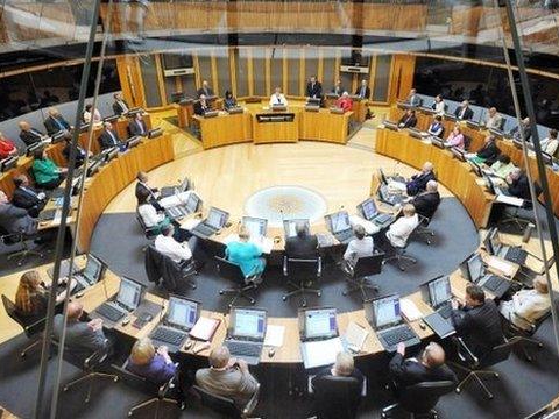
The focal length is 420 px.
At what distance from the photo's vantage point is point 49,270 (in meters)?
7.54

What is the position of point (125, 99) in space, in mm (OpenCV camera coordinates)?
(-5625, -4022, 15471)

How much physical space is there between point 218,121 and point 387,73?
751 cm

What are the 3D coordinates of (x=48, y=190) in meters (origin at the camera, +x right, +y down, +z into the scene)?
(-5.30, -0.44, 9.79)

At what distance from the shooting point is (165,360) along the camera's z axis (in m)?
4.81

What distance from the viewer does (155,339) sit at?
16.9 ft

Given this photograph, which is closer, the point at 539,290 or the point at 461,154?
the point at 539,290

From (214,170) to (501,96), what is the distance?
988 centimetres

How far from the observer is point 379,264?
638cm

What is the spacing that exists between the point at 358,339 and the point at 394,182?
206 inches

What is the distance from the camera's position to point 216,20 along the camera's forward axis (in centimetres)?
1493

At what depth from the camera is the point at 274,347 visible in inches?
197

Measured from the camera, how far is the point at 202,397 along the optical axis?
441 cm

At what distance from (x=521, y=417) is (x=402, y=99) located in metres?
13.6

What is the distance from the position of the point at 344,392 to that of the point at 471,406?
6.61 ft

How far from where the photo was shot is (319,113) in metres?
13.1

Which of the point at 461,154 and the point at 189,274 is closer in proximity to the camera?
the point at 189,274

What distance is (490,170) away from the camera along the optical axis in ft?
31.7

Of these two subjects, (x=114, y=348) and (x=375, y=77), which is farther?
(x=375, y=77)

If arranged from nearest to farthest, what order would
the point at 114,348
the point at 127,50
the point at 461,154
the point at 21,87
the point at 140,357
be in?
the point at 140,357
the point at 114,348
the point at 461,154
the point at 21,87
the point at 127,50

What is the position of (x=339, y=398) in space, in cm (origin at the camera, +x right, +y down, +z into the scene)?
(63, 197, 431)

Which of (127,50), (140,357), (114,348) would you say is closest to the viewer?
(140,357)

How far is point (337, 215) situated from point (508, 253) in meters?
2.93
